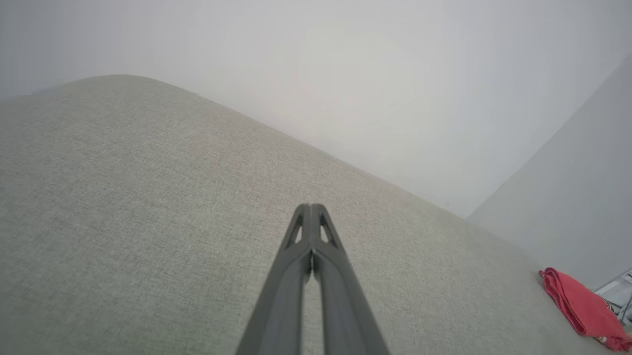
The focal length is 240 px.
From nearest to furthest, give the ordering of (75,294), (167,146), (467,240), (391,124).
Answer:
(75,294) < (167,146) < (467,240) < (391,124)

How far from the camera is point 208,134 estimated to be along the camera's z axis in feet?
1.123

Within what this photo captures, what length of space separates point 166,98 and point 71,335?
353 mm

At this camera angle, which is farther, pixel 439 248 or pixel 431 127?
pixel 431 127

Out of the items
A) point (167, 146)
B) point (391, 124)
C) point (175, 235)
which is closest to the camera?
point (175, 235)

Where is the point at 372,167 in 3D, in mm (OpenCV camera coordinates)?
(166, -6, 711)

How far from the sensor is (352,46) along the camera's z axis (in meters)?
0.549

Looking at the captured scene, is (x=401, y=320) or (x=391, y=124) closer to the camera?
(x=401, y=320)

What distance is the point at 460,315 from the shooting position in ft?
0.890

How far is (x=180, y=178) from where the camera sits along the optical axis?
0.826 feet

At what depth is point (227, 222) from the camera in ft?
0.764

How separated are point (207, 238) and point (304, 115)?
48.1 centimetres

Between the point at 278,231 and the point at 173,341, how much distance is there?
0.122m

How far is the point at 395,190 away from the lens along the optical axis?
475 mm

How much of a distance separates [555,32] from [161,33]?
2.943ft

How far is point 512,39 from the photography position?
1.708ft

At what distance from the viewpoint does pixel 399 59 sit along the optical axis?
0.560 meters

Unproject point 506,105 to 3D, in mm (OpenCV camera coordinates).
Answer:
(491, -165, 609)

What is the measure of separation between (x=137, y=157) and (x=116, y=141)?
0.037 m

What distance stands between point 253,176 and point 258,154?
0.059 metres

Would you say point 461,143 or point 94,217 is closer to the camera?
point 94,217

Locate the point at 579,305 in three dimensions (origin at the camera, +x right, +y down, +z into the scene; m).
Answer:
(0.487, 0.253, 0.414)

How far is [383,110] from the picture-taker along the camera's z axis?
2.062 ft
